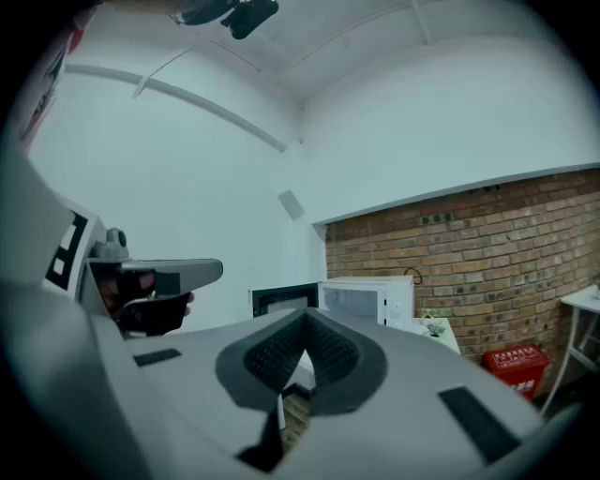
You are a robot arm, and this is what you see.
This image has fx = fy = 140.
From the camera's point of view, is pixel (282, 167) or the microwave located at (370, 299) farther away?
pixel (282, 167)
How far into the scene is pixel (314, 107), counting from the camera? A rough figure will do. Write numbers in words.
one hundred thirty centimetres
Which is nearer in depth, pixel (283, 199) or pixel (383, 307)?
pixel (383, 307)
